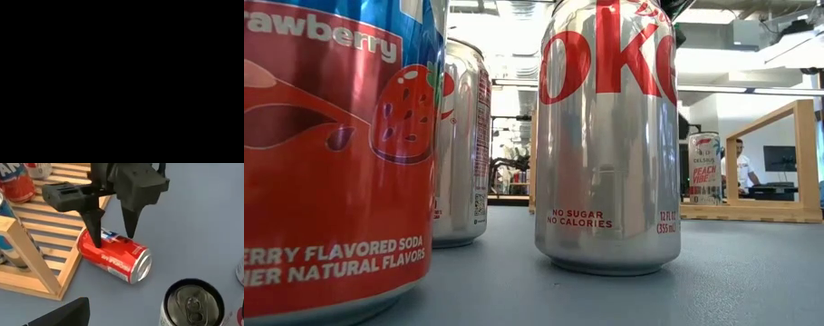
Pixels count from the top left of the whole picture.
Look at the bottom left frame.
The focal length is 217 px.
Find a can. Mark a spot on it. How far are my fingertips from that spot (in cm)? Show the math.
Where the fingertips would meet: at (166, 306), depth ≈ 11.0 cm
Can: at (114, 257), depth ≈ 34.7 cm
Forward = object depth − fingertip depth = 34.7 − 11.0 = 23.7 cm
Right of the fingertips ≈ -6.1 cm
Down from the fingertips ≈ -3.7 cm
Total distance = √(forward² + right² + down²) = √(23.7² + (-6.1)² + (-3.7)²) = 24.8 cm
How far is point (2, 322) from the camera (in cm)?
33.8
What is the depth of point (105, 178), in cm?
27.8
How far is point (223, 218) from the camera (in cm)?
48.2
